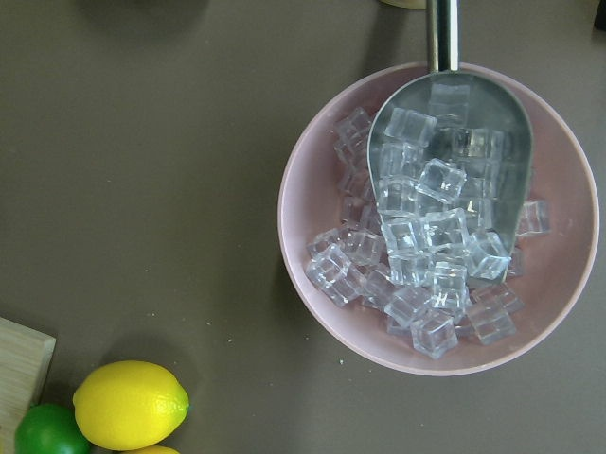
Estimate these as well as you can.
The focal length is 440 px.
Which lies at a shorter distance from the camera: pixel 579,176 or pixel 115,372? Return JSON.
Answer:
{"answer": "pixel 579,176"}
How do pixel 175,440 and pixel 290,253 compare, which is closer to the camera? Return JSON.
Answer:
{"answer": "pixel 290,253"}
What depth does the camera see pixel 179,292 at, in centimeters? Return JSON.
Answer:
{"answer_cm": 38.8}
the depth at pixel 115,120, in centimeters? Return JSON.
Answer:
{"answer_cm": 39.6}
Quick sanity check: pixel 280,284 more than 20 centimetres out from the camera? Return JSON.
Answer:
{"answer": true}
